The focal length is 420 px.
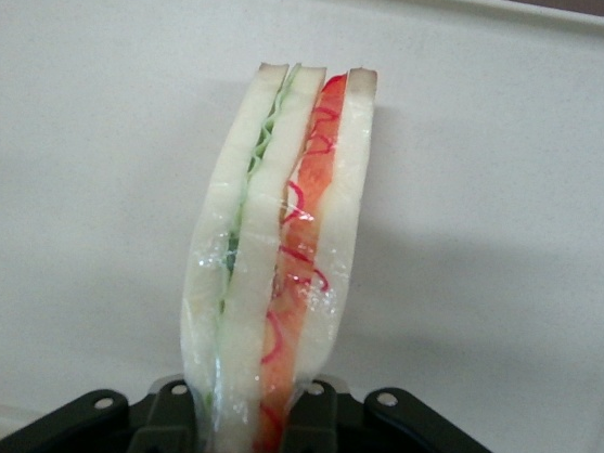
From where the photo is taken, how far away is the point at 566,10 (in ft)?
0.62

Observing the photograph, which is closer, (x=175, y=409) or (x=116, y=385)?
(x=175, y=409)

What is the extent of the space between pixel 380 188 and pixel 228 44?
0.10m

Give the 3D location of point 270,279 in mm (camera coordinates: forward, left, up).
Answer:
(114, 9, -14)

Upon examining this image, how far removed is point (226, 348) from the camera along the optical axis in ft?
0.36

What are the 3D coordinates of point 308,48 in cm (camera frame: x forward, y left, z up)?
(19.5, -0.3, 8.3)

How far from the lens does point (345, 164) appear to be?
0.409ft

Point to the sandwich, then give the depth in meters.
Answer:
(277, 270), 0.115 meters

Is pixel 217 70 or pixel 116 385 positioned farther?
pixel 116 385

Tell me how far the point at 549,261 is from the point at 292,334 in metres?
0.16

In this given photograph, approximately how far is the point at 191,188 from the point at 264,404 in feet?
0.42

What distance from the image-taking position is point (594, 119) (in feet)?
0.64

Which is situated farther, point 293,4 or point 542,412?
point 542,412

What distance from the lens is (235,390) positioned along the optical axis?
0.355 ft

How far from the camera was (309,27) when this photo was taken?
0.19m

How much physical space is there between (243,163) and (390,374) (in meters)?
0.15

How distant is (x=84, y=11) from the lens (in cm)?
19.5

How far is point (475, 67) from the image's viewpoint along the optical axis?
0.635ft

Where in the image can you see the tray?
(69, 172)
